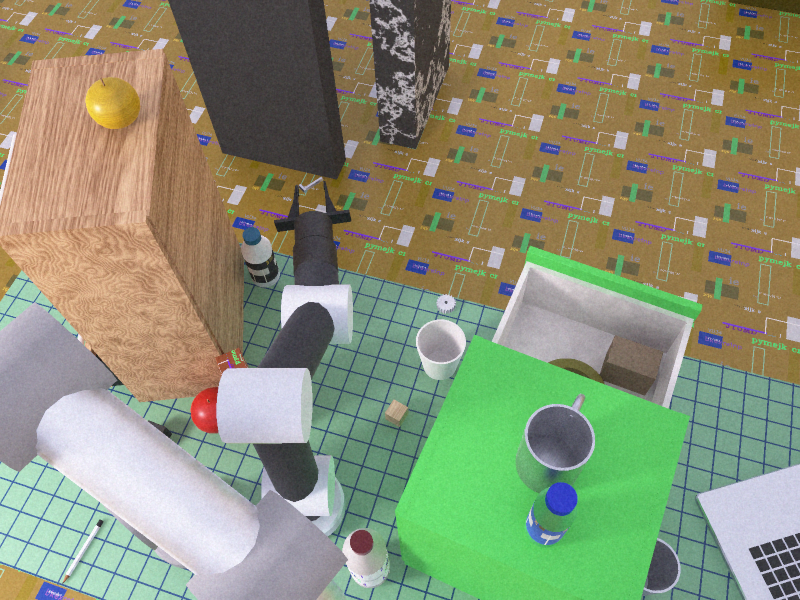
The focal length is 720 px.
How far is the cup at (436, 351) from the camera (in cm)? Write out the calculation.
True size ≈ 9.5 cm
Opposite edges: (427, 373), (450, 321)
Size in pixels = √((450 - 427)² + (373 - 321)²) = 57 px
Distance = focal length · true size / size in pixels = 720 · 9.5 / 57 = 120.0 cm
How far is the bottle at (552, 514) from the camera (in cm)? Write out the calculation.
True size ≈ 4.2 cm
Opposite edges: (533, 505), (571, 524)
Size in pixels = √((571 - 533)² + (524 - 505)²) = 42 px
Distance = focal length · true size / size in pixels = 720 · 4.2 / 42 = 72.0 cm
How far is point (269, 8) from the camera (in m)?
1.800
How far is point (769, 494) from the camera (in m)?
1.114
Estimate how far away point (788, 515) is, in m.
1.097
